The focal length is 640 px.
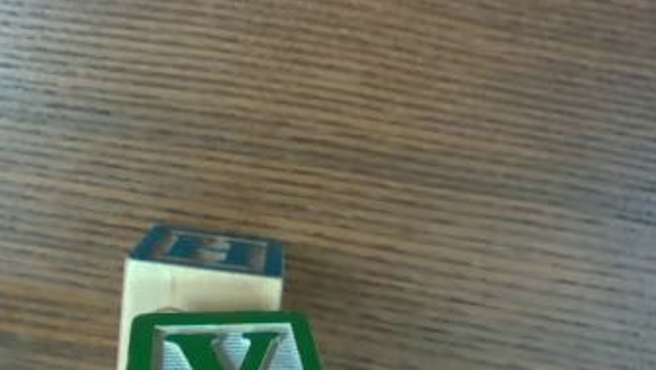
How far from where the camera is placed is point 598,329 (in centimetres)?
15.7

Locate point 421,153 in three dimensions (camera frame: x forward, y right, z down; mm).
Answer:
(146, 20, -7)

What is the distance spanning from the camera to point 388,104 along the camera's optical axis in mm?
144

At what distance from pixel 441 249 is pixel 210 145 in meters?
0.058

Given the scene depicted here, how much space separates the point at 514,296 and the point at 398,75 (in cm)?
5.8

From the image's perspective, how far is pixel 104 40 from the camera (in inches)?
5.33

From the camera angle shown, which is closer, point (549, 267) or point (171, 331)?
point (171, 331)

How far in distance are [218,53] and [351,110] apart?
0.032m

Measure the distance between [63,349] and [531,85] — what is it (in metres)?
0.123

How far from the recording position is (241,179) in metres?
0.143

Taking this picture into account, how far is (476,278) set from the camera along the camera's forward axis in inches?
5.98

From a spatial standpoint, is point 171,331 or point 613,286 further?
point 613,286

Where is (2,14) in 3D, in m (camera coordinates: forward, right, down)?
(0.132, -0.071, -0.038)

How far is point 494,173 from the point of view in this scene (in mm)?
148

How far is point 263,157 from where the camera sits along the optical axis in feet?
0.468

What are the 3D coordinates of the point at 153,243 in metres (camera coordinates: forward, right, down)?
(0.125, -0.035, 0.012)

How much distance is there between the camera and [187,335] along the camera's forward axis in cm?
9.6

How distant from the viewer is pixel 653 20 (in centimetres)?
14.7

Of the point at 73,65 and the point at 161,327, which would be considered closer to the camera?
the point at 161,327

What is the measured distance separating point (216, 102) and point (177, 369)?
0.067 metres

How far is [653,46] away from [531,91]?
2.6 cm
